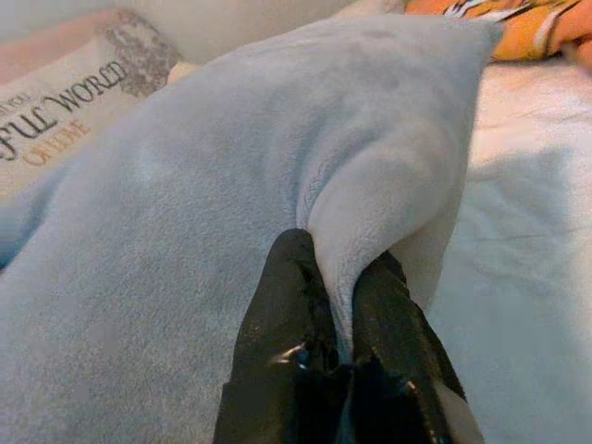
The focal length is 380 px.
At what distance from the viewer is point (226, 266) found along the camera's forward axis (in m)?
0.10

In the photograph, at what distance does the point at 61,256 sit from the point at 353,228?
0.262ft

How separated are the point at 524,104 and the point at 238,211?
43.8 centimetres

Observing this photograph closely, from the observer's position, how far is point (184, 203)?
10.8 centimetres

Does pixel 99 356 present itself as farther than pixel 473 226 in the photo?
No

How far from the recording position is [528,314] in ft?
0.78

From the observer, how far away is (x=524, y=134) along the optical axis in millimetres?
380

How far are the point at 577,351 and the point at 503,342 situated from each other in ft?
0.12

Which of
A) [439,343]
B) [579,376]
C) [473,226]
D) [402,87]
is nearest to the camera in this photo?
[439,343]

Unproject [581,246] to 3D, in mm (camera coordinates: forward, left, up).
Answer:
(256, -197, -18)

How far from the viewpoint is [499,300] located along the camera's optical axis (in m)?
0.26

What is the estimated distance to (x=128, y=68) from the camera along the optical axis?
42.72 inches

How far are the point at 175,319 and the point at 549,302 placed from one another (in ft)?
0.81

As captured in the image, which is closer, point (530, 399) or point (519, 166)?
point (530, 399)

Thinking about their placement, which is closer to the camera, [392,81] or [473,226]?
[392,81]

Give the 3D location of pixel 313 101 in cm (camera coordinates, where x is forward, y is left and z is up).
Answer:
(12.9, -0.5, 4.1)

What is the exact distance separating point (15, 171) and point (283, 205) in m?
0.86

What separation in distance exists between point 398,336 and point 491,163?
1.202ft

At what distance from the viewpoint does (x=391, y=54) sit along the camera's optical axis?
0.539ft

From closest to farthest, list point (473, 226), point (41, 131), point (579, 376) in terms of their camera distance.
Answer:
point (579, 376) → point (473, 226) → point (41, 131)

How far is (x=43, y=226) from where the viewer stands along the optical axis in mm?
118

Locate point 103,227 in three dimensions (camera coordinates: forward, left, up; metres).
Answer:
(0.106, 0.056, -0.002)

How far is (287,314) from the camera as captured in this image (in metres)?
0.06
